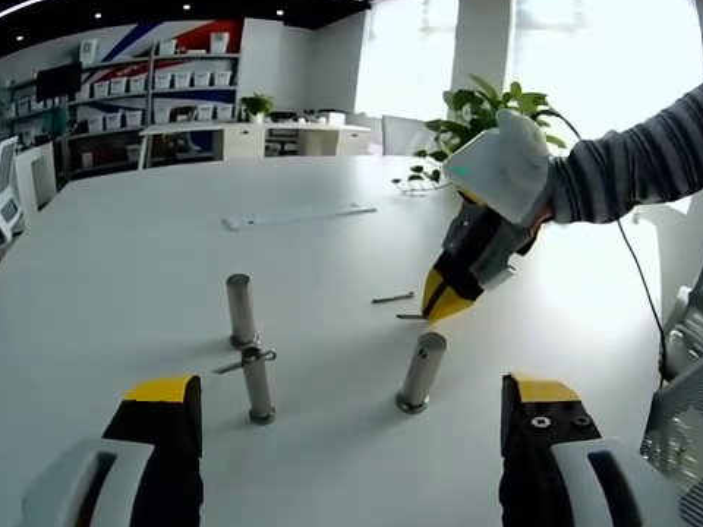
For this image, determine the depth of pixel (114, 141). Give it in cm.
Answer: approximately 359.2cm
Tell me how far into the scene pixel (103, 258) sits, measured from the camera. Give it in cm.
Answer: approximately 33.5cm
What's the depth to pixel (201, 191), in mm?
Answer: approximately 637mm
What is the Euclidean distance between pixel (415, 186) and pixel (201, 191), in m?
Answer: approximately 0.573m
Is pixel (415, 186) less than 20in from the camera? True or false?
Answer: false
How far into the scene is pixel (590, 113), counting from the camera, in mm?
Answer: approximately 1660mm
